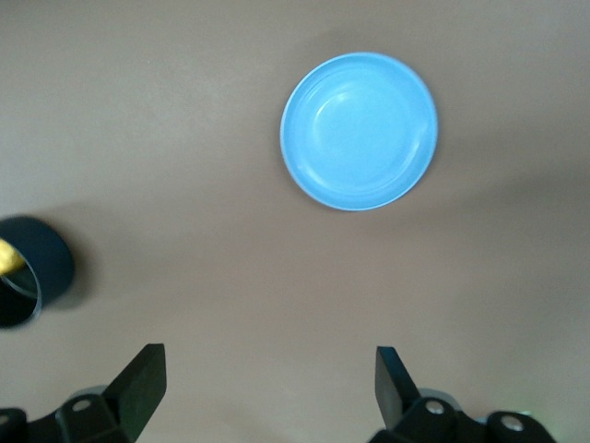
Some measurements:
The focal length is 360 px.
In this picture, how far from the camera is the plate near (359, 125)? roughly 47.9 cm
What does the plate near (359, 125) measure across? roughly 20.2 cm
